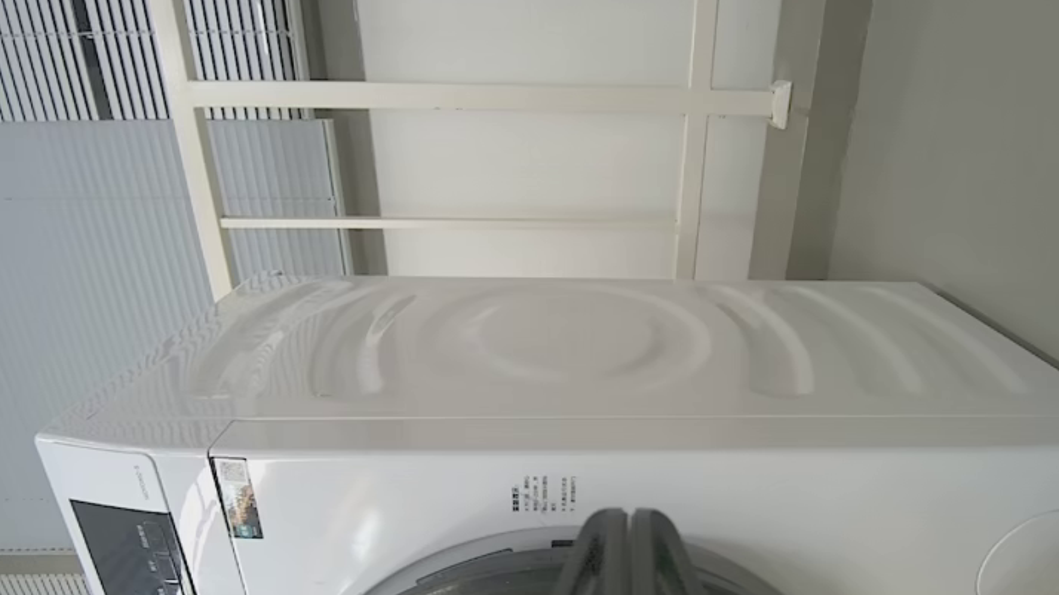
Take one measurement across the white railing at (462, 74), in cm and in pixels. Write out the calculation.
Actual size ≈ 77.8 cm
Endpoints: (165, 88), (712, 64)
Size in pixels = √((712 − 165)² + (88 − 64)²) = 548 px
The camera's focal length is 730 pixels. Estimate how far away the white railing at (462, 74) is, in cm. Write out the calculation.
Depth = focal length × actual size / size in pixels = 730 × 77.8 / 548 = 103.6 cm
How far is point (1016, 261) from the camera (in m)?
0.701
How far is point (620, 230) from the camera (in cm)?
122.0
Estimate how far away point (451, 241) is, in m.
1.219
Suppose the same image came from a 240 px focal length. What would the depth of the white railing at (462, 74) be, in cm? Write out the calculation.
Depth = focal length × actual size / size in pixels = 240 × 77.8 / 548 = 34.1 cm
